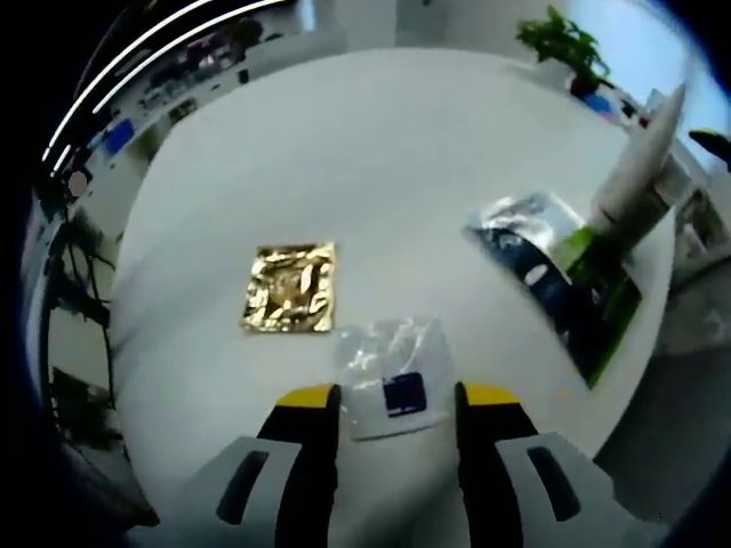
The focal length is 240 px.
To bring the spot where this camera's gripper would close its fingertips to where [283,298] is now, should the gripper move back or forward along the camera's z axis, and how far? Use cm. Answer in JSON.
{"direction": "forward", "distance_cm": 2.3}

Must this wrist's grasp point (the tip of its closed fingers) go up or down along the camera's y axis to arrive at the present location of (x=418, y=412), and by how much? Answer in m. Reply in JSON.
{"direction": "down", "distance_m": 0.019}

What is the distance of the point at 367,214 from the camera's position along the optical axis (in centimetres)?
17.8

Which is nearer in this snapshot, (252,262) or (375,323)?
(375,323)

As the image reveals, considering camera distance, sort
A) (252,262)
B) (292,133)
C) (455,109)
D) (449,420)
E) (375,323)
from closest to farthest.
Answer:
1. (449,420)
2. (375,323)
3. (252,262)
4. (292,133)
5. (455,109)

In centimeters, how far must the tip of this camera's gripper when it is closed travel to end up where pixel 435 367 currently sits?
2.9

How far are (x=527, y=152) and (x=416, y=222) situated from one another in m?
0.194

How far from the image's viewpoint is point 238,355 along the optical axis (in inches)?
5.06

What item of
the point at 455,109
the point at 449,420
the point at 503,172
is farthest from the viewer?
the point at 455,109

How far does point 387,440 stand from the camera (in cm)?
10.8

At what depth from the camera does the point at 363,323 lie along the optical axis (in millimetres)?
139

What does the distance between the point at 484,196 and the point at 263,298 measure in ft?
0.622

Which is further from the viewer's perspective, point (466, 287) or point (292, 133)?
point (292, 133)

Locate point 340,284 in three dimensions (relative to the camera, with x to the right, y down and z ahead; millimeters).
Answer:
(-30, 2, 151)

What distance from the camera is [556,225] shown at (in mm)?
170

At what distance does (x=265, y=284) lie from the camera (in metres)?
0.152

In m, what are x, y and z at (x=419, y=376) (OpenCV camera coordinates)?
(0.017, 0.051, 0.123)

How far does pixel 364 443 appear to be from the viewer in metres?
0.107

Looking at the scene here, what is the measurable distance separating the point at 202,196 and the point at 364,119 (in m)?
0.221

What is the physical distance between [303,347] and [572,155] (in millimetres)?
401

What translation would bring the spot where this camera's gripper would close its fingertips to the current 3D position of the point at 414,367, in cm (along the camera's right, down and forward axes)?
(1.7, -0.4, 0.2)

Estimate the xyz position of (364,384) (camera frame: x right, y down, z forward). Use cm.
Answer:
(-1.2, 5.5, 12.2)

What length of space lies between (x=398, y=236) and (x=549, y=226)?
5.15 inches

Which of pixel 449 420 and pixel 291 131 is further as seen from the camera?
pixel 291 131

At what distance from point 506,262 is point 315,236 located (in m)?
0.137

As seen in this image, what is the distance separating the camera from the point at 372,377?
124 mm

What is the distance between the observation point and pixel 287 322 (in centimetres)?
13.9
